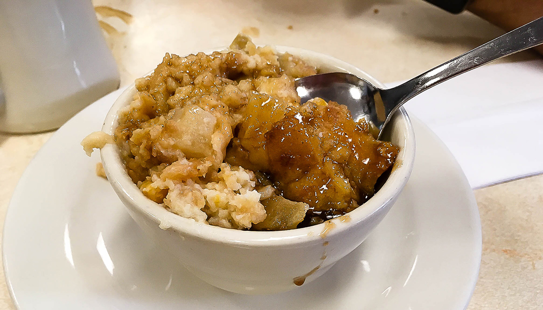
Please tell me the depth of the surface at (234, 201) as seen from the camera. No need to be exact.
approx. 157mm
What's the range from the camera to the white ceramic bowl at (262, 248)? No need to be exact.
approx. 152mm
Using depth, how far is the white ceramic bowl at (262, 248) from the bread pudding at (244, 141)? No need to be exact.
approx. 40mm
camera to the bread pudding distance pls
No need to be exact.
approx. 176mm
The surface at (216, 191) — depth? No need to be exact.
approx. 160mm
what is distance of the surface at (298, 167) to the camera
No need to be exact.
approx. 173mm
